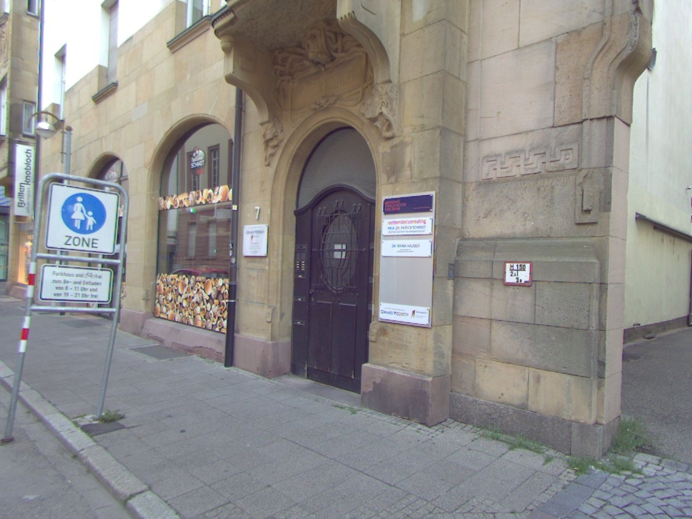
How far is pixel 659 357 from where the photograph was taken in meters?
7.22

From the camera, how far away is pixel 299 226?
618 cm

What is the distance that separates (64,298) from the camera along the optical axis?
4.42 meters

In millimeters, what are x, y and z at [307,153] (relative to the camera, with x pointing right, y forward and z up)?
(-496, 6156, 1313)

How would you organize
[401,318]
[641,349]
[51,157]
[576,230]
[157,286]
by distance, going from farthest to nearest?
[51,157], [157,286], [641,349], [401,318], [576,230]

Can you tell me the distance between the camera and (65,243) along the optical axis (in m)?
4.44

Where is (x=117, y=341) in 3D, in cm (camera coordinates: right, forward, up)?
(-395, 825, -137)

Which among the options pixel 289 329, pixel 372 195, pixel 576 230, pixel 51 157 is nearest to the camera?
pixel 576 230

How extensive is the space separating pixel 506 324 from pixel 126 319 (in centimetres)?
775

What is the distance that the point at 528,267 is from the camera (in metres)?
3.99

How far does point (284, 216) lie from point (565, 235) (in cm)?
350

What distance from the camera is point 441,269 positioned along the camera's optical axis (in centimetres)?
444

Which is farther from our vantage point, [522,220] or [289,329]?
[289,329]

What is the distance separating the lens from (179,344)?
25.2 feet

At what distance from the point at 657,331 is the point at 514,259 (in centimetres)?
827

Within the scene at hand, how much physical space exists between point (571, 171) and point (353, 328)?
8.89 feet

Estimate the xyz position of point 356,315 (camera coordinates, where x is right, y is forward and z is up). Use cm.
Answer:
(12, 533, -60)

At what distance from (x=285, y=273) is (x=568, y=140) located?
3.69 m

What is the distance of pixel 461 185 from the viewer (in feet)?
15.1

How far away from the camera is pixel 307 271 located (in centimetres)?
605

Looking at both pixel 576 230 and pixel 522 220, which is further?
pixel 522 220

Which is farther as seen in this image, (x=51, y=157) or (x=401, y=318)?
(x=51, y=157)

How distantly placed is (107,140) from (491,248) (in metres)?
9.28
